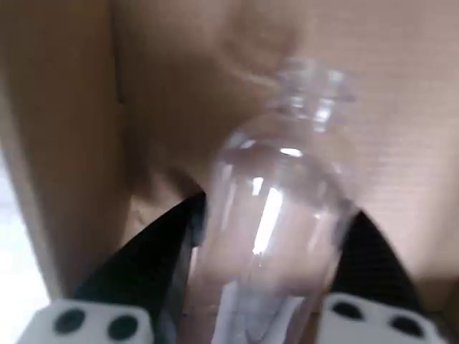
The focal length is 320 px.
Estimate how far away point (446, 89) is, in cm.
11.3
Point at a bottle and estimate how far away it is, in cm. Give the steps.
Pixel: (282, 195)
Opposite edges: (210, 193), (348, 219)
Apparent span = √((348 − 210)² + (219 − 193)²) = 140 px
True span ≈ 5.4 cm
Distance = focal length × true span / apparent span = 320 × 5.4 / 140 = 12.3 cm
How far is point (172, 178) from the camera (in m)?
0.13
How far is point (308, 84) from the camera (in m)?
0.11
